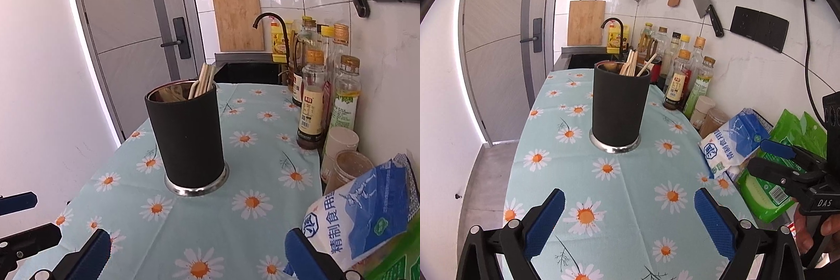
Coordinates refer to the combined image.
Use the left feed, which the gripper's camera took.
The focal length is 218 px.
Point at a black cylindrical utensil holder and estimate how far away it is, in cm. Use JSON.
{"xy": [187, 138], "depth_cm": 30.3}
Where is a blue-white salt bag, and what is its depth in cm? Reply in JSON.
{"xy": [366, 216], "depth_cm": 16.6}
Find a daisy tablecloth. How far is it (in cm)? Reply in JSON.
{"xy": [220, 240], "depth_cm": 28.9}
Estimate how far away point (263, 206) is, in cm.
32.1
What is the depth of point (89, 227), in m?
0.341
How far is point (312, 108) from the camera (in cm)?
35.3
